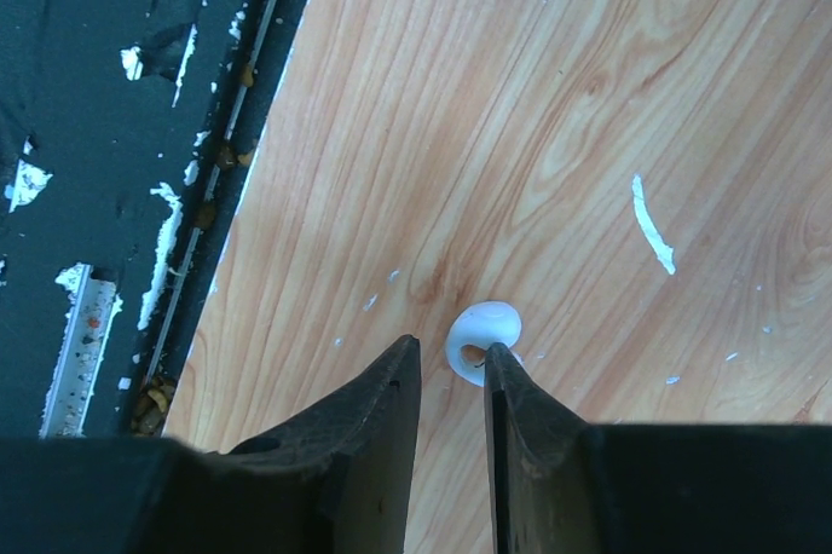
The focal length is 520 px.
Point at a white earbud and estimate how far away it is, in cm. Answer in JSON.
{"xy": [489, 323], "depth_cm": 15.5}
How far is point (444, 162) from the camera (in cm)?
14.1
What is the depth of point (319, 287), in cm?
15.1
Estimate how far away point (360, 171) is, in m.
0.140
